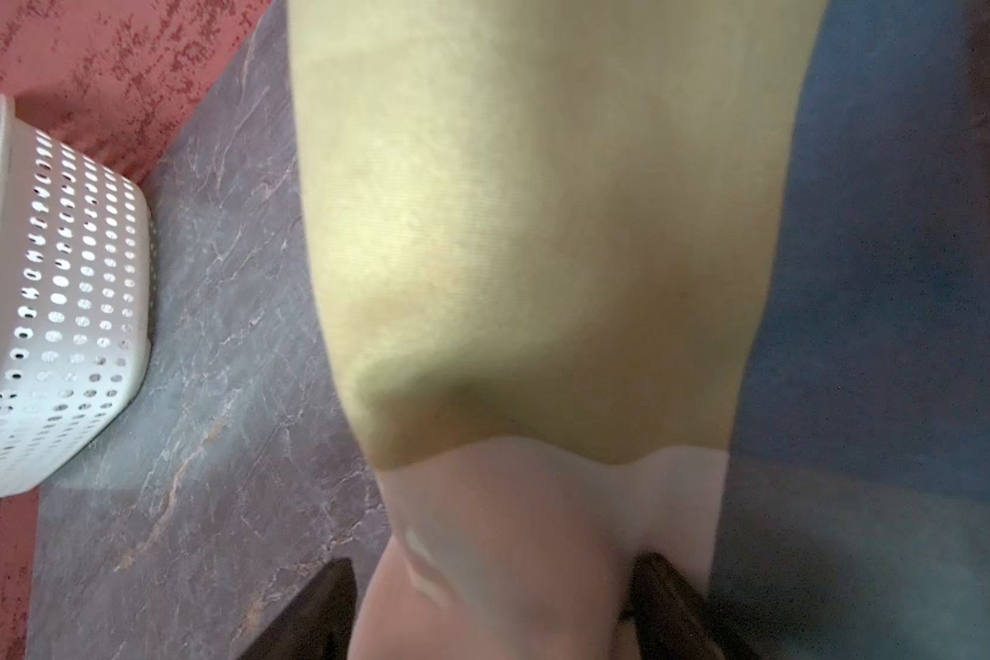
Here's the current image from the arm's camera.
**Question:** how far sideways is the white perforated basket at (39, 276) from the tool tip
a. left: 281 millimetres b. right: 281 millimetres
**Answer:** a.

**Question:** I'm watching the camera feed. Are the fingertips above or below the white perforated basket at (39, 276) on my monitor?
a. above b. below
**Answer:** b.

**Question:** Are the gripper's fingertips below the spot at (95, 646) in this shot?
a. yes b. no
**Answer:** b.

